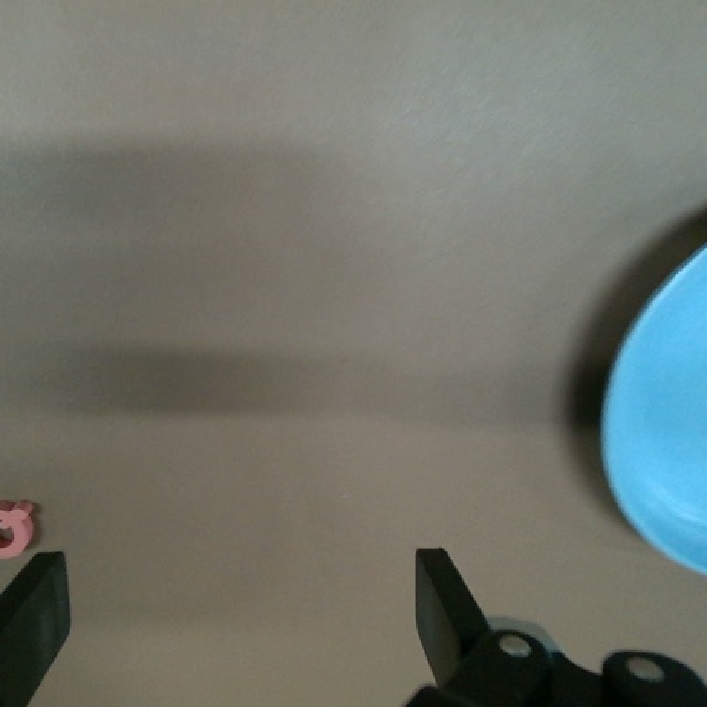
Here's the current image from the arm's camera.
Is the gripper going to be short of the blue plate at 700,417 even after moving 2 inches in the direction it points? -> yep
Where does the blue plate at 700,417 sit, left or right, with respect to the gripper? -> Right, judging by the image.
